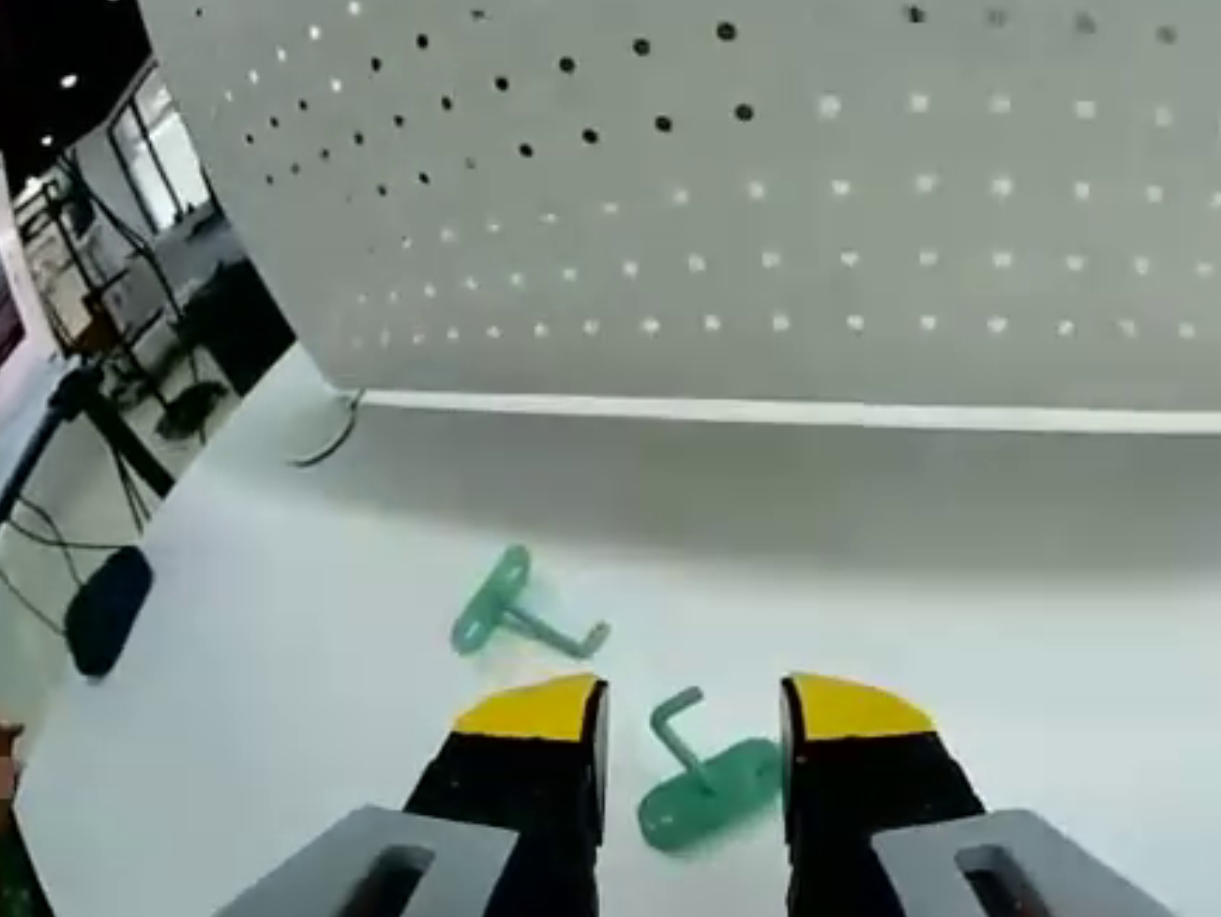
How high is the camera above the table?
It's 172 mm up.
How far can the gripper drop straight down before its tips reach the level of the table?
The drop is 46 mm.
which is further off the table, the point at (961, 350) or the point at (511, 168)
The point at (511, 168) is higher.
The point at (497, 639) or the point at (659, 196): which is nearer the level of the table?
The point at (497, 639) is lower.
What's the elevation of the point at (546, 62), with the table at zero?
It's 155 mm up.
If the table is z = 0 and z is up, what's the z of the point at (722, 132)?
Its height is 121 mm.
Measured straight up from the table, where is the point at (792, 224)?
It's 88 mm up.
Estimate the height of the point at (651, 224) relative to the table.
Its height is 92 mm.
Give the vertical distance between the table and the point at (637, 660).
Its height is 0 mm.
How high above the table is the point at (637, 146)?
It's 120 mm up.
